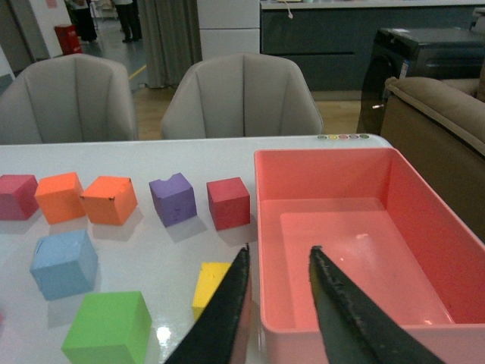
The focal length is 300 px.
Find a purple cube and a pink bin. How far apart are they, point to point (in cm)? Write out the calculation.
Purple cube: at (172, 195), depth ≈ 49.1 cm
Pink bin: at (361, 204), depth ≈ 55.0 cm
Offset in the image plane ≈ 33.1 cm
Depth offset = 55.0 − 49.1 = 5.9 cm
Total distance = √(offset in the image plane² + depth offset²) = √(33.1² + 5.9²) = 33.6 cm
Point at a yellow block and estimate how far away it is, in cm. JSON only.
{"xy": [213, 272], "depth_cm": 35.4}
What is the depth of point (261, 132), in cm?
99.8
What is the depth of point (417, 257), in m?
0.437
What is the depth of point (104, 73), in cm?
93.9
